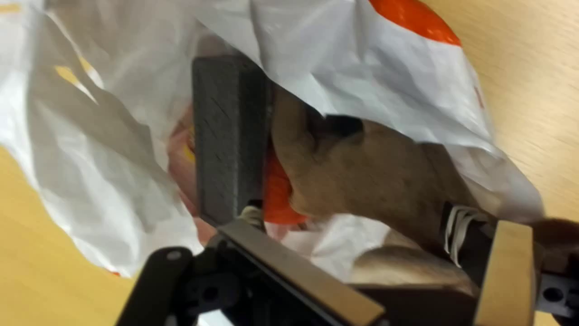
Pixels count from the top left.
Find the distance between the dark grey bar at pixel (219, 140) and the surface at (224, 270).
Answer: The direct distance between the dark grey bar at pixel (219, 140) and the surface at (224, 270) works out to 4.7 inches.
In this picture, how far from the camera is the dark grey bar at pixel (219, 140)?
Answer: The dark grey bar at pixel (219, 140) sits 8.5 inches from the camera.
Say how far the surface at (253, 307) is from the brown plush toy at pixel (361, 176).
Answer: The Euclidean distance from the surface at (253, 307) to the brown plush toy at pixel (361, 176) measures 4.4 inches.
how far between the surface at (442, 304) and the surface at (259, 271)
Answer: The straight-line distance between the surface at (442, 304) and the surface at (259, 271) is 2.0 inches.
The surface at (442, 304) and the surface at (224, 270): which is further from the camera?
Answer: Of the surface at (442, 304) and the surface at (224, 270), the more distant from the viewpoint is the surface at (224, 270).
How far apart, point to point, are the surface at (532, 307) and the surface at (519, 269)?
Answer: The vector from the surface at (532, 307) to the surface at (519, 269) has a length of 0.7 inches.
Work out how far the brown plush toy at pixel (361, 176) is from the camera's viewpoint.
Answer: From the viewpoint of this photo, the brown plush toy at pixel (361, 176) is 7.6 inches away.
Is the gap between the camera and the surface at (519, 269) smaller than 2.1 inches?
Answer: nope
